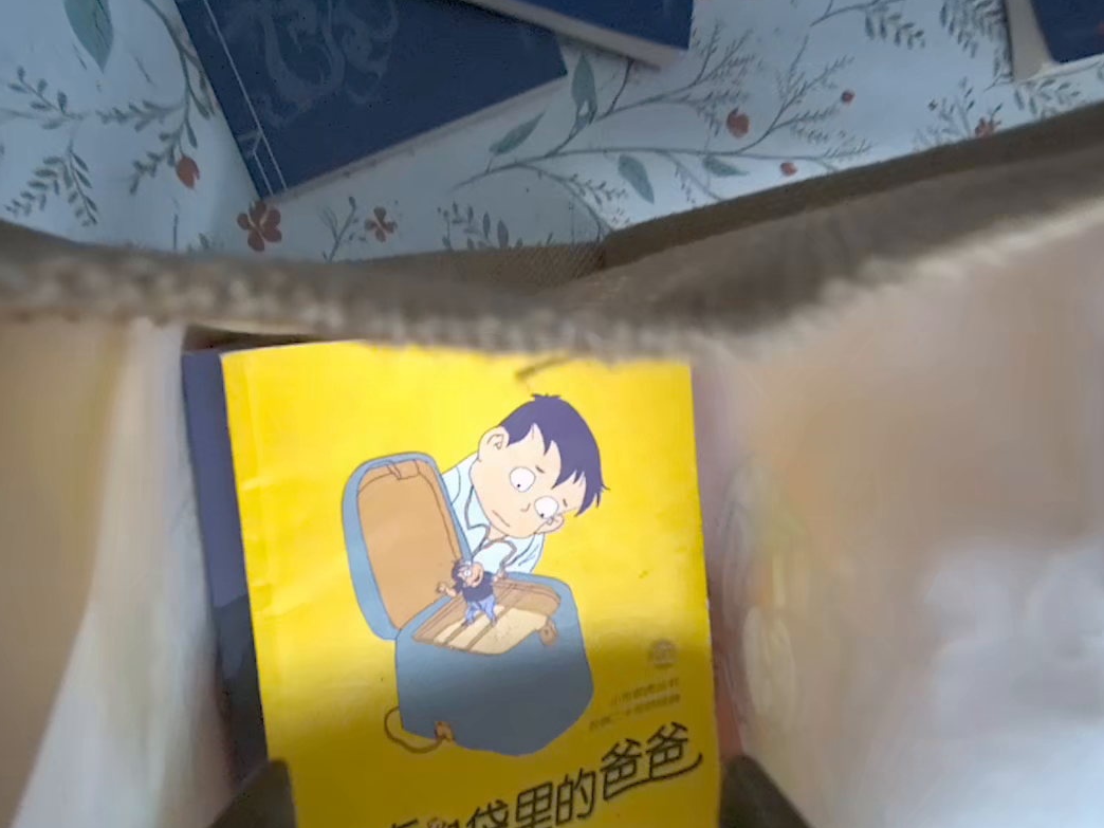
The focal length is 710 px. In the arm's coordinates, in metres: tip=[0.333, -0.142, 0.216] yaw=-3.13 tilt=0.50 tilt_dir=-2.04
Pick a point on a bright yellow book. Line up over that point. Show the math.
Bright yellow book: pixel (470, 499)
Going straight down, the gripper lands at: (409, 576)
Error right in the picture ≈ 0.016 m
Error up in the picture ≈ 0.020 m
Picture right, in the arm's axes = (cos(yaw), sin(yaw)) = (cos(-3.13), sin(-3.13)) = (-1.000, -0.012)
Picture up, in the arm's axes = (-sin(yaw), cos(yaw)) = (0.012, -1.000)
Move = error right × picture right + error up × picture up = 0.016 × (-1.000, -0.012) + 0.020 × (0.012, -1.000) = (-0.016, -0.020) m
Target = tip + move = (0.333, -0.142) + (-0.016, -0.020) = (0.317, -0.162) m
Distance to move = √((-0.016)² + (-0.020)²) = 0.026 m
Lined up to begin with (within 0.02 m)? 0.026 ≥ 0.02, so no
